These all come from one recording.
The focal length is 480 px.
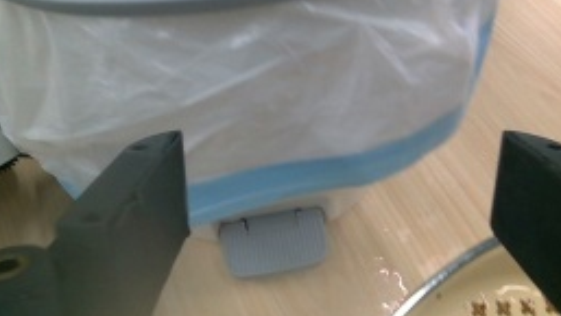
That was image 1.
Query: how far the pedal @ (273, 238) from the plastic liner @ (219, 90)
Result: Around 18.4 centimetres
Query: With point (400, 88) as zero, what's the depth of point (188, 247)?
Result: Around 19.0 centimetres
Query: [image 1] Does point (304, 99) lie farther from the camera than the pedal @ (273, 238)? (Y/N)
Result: N
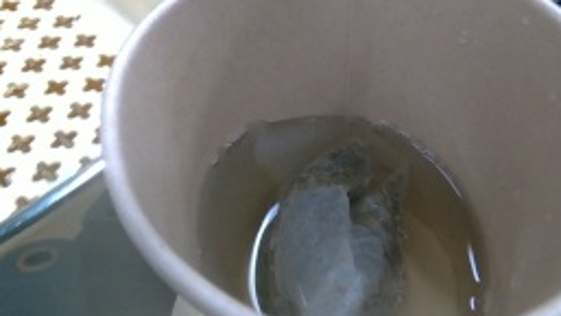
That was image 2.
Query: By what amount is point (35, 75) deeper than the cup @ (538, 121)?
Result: Around 6.5 centimetres
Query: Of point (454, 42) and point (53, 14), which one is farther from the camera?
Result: Point (53, 14)
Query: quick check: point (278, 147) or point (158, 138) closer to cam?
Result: Point (158, 138)
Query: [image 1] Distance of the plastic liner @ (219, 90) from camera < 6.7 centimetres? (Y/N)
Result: N
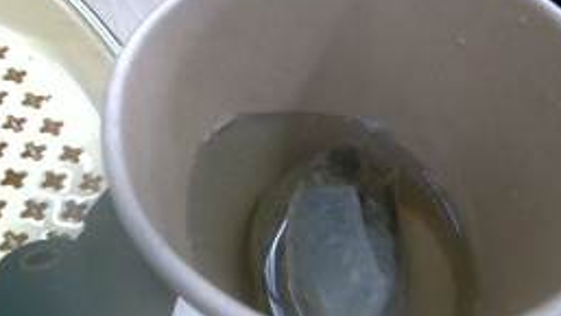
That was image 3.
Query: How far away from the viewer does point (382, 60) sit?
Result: Around 11.5 centimetres
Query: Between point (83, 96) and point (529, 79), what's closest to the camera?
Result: Point (529, 79)
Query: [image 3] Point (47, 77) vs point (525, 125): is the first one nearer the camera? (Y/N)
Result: N
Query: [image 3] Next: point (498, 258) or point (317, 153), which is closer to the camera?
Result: Point (498, 258)
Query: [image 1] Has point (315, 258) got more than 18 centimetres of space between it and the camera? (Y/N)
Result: Y
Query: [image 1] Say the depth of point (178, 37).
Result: Around 13.4 centimetres
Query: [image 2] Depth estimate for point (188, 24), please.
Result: Around 8.5 centimetres
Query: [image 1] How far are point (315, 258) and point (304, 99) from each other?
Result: Around 17.0 centimetres
